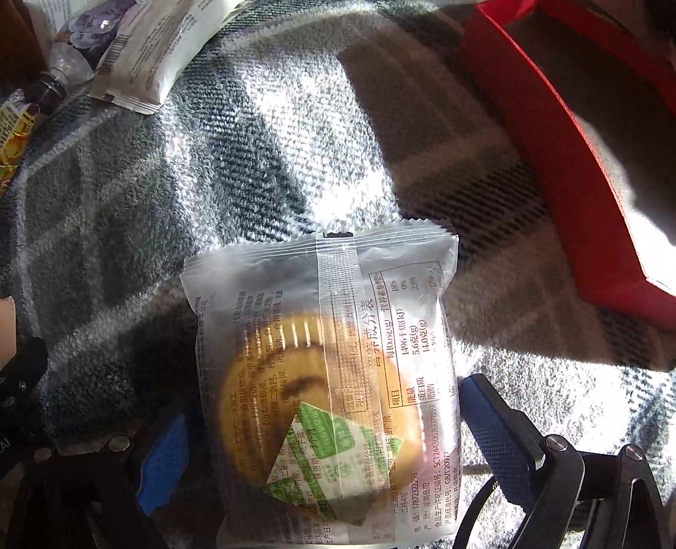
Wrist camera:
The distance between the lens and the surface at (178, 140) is 11.9 cm.
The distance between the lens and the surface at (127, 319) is 11.7 cm.
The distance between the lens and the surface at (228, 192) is 11.8 cm.
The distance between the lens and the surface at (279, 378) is 7.5 cm.
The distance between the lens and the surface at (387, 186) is 12.1 cm.
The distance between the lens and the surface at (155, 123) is 11.7 cm.
